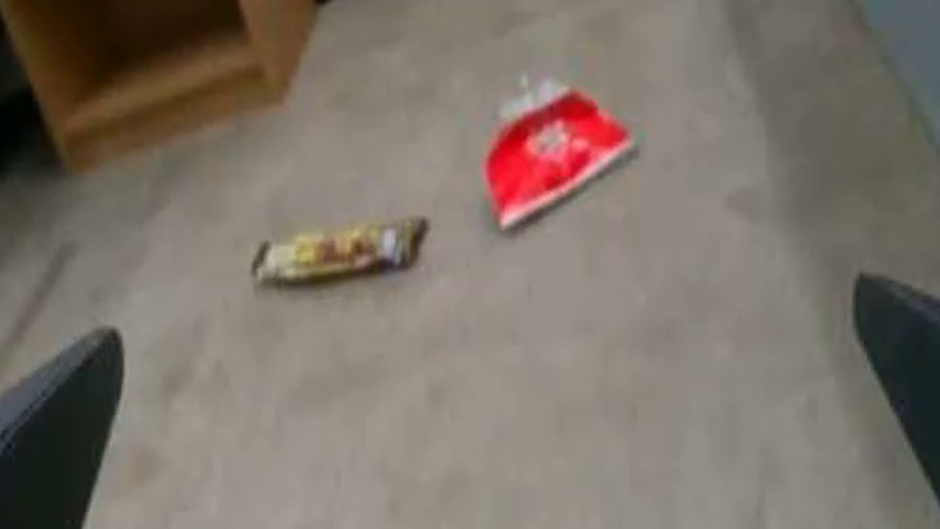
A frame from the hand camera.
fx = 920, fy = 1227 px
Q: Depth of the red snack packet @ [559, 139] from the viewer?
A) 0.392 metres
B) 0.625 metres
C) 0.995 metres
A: C
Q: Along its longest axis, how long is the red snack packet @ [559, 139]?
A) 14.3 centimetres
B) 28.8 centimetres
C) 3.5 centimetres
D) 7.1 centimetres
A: A
